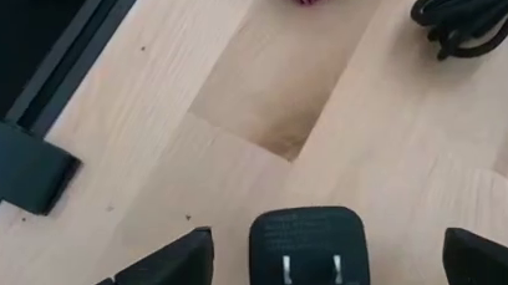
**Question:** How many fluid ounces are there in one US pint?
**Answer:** 16 US fluid ounces

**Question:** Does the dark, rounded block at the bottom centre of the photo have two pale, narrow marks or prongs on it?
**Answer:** Yes, it does.

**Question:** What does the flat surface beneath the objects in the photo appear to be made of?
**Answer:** The surface appears to be made of light-coloured wood.

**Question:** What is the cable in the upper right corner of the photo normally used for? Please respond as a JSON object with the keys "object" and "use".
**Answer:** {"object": "cable", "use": "carrying electrical power or data between devices"}

**Question:** Figure out the distance from the fingertips to the black cube at [310, 266]. In cm, please.
**Answer:** 1.3

